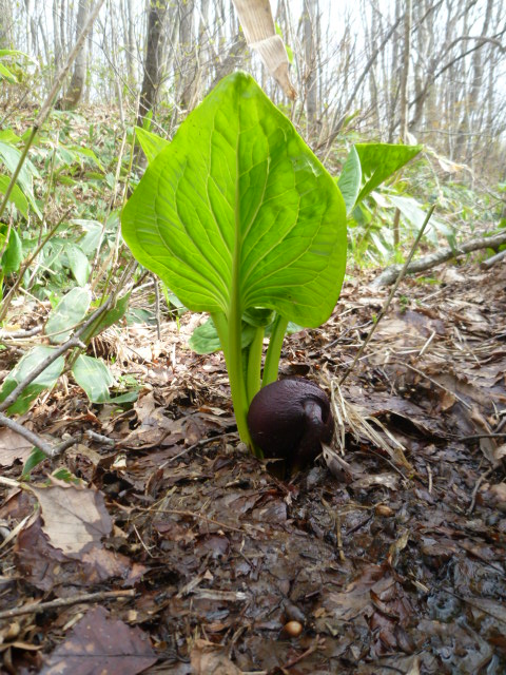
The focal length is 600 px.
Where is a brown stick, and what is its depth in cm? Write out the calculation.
Pixel: (391, 295)
Opposite edges: (341, 384), (433, 205)
Size in the image = √((433 - 341)² + (384 - 205)²) = 201 px
Real size ≈ 15.9 cm
Depth = focal length × real size / size in the image = 600 × 15.9 / 201 = 47.5 cm
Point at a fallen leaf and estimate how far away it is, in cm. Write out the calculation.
Pixel: (73, 517)
Opposite edges: (39, 486), (98, 543)
Size in the image = √((98 - 39)² + (543 - 486)²) = 82 px
Real size ≈ 5.0 cm
Depth = focal length × real size / size in the image = 600 × 5.0 / 82 = 36.6 cm
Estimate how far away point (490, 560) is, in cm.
36.3
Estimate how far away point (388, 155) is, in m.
0.453
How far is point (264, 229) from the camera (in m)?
0.388
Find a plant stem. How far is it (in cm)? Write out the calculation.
Pixel: (254, 364)
Opposite edges: (249, 403), (258, 328)
Size in the image = √((258 - 249)² + (403 - 328)²) = 76 px
Real size ≈ 5.9 cm
Depth = focal length × real size / size in the image = 600 × 5.9 / 76 = 46.6 cm
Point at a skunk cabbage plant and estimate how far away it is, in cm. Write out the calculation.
Pixel: (241, 228)
Opposite edges: (219, 82), (254, 449)
Size in the image = √((254 - 219)² + (449 - 82)²) = 369 px
Real size ≈ 23.5 cm
Depth = focal length × real size / size in the image = 600 × 23.5 / 369 = 38.2 cm
